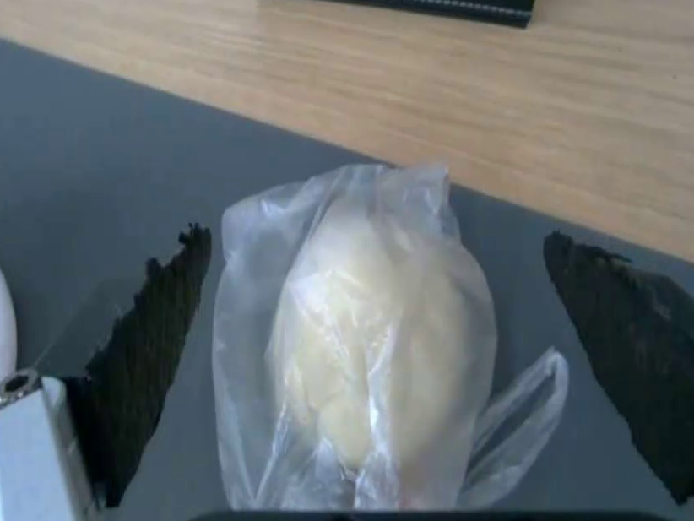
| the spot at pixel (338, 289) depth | 12.9 cm. |
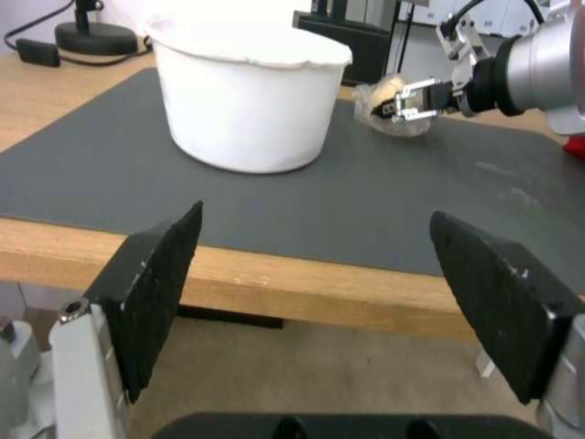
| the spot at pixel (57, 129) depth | 33.1 cm. |
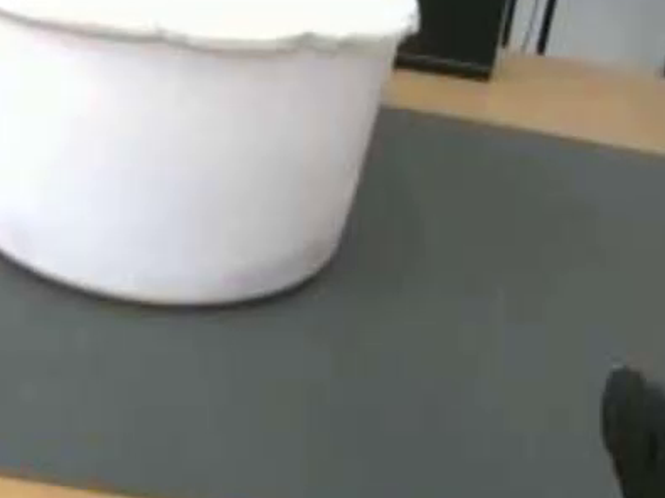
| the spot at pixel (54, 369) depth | 29.8 cm. |
